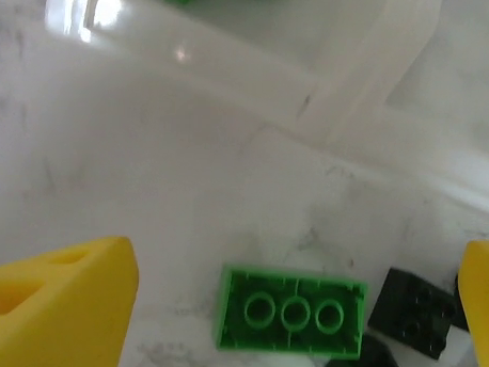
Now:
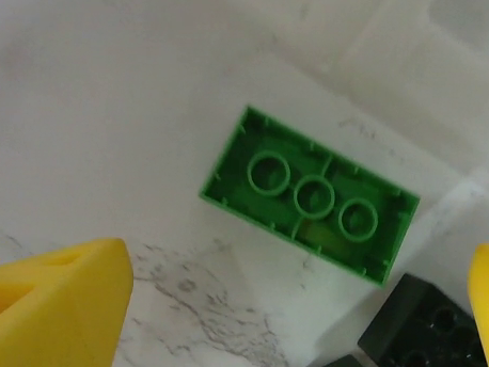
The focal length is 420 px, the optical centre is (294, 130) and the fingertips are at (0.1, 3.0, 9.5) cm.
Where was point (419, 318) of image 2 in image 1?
[408, 297]
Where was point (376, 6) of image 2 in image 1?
[348, 109]
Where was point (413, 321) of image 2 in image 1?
[405, 300]
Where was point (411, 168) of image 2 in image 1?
[380, 194]
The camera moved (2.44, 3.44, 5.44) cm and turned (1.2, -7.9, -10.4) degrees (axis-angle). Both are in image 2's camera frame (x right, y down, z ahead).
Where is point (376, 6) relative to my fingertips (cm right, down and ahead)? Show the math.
Match in image 1: (348, 109)
Lens distortion: small
Corrected for the turn = (348, 109) rotated by (-1.2, 7.9, 10.4) degrees = (410, 133)
Shift in y = 133 - 6 = 127 px
Pixels from centre = 133 - 130 = 3 px
Depth = (focal length * move down - pixels from centre * move ahead) / shift = (420 * 3.44 - 3 * 5.44) / 127 = (1444.8 - 16.32) / 127 = 1428.48 / 127 = 11.2 cm
Right of the camera = (x - centre x) * depth / focal length = (376 - 294) * 11.2 / 420 = 2.2 cm
Down from the camera = (y - centre y) * depth / focal length = (6 - 130) * 11.2 / 420 = -3.3 cm
From the fingertips = (right, down, depth) - fingertips = (2.2, -3.3, 11.2) - (0.1, 3.0, 9.5) = (2.1, -6.3, 1.7) cm
Between the fingers? no
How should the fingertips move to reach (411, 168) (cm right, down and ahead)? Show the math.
Match in image 1: (380, 194)
Lens distortion: small
Corrected for the turn = (380, 194) rotated by (-1.2, 7.9, 10.4) degrees = (428, 226)
Shift in y = 226 - 168 = 58 px
Pixels from centre = 226 - 130 = 96 px
Depth = (focal length * move down - pixels from centre * move ahead) / shift = (420 * 3.44 - 96 * 5.44) / 58 = (1444.8 - 522.24) / 58 = 922.56 / 58 = 15.9 cm
Right of the camera = (x - centre x) * depth / focal length = (411 - 294) * 15.9 / 420 = 4.4 cm
Down from the camera = (y - centre y) * depth / focal length = (168 - 130) * 15.9 / 420 = 1.4 cm
From the fingertips = (right, down, depth) - fingertips = (4.4, 1.4, 15.9) - (0.1, 3.0, 9.5) = (4.3, -1.6, 6.4) cm
Between the fingers? no
